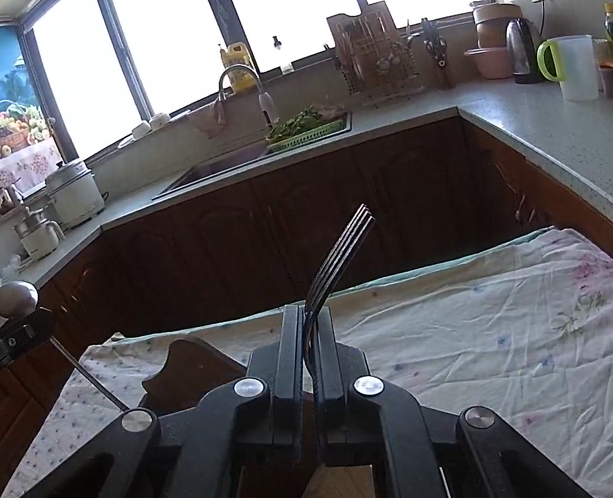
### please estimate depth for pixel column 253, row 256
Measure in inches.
About 52.2in.

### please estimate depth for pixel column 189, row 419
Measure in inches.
About 3.0in.

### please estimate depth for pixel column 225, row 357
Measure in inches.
About 6.8in.

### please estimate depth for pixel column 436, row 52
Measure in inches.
About 47.2in.

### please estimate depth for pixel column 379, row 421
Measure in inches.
About 2.8in.

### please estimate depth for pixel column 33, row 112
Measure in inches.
About 66.6in.

